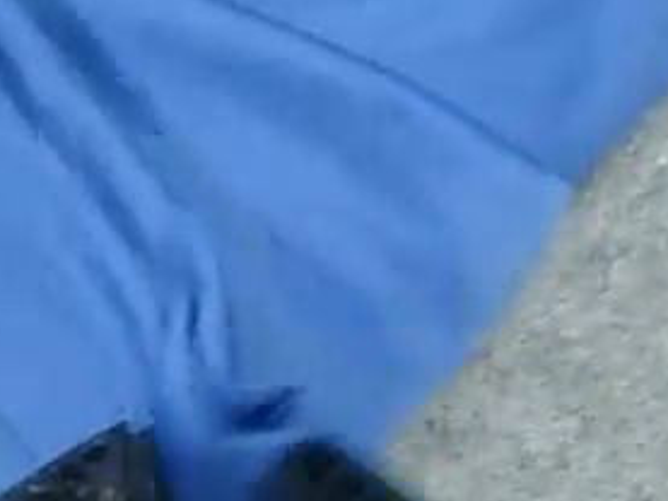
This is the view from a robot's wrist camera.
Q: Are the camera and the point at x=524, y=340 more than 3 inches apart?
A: yes
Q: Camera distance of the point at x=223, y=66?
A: The distance from the camera to the point at x=223, y=66 is 5.5 inches.
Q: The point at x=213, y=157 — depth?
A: The point at x=213, y=157 sits 5.6 inches from the camera.
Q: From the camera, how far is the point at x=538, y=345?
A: The camera's distance to the point at x=538, y=345 comes out to 6.6 inches.
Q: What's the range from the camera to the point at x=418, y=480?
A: Seen from the camera, the point at x=418, y=480 lies at a depth of 6.7 inches.
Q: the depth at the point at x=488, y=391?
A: The point at x=488, y=391 is at a depth of 6.7 inches.
